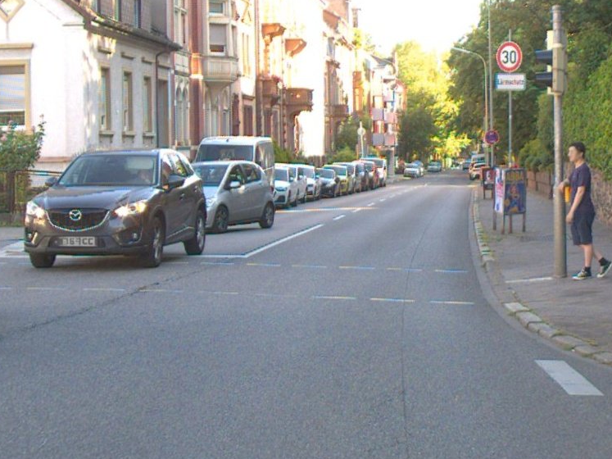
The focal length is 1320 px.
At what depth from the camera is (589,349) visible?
1110 centimetres

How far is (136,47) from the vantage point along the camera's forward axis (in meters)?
47.8

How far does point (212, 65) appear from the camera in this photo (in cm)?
5844

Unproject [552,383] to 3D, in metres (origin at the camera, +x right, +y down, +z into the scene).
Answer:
(1.75, 1.04, 9.42)

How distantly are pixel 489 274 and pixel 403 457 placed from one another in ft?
38.6

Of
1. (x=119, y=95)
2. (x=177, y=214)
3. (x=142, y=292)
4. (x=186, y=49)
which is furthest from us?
(x=186, y=49)

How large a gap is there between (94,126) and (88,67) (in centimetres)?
185

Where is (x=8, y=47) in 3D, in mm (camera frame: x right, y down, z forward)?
(-9297, -5430, 41577)

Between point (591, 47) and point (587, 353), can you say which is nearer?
point (587, 353)

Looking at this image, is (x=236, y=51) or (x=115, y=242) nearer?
(x=115, y=242)

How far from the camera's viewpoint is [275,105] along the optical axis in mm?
77017

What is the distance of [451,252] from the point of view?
23096 millimetres

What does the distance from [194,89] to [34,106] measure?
53.2 ft

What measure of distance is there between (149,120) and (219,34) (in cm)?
1010

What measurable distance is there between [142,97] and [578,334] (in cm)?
3811

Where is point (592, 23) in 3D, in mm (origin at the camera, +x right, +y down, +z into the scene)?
(7739, -5278, 35179)

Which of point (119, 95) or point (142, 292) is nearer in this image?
point (142, 292)

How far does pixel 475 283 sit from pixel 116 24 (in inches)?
1121

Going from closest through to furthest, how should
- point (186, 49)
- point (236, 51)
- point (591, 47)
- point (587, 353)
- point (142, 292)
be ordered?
point (587, 353), point (142, 292), point (591, 47), point (186, 49), point (236, 51)

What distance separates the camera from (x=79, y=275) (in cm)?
1769

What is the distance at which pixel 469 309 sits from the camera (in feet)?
46.6

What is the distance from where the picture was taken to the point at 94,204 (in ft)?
60.6

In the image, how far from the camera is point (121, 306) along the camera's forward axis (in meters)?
14.0
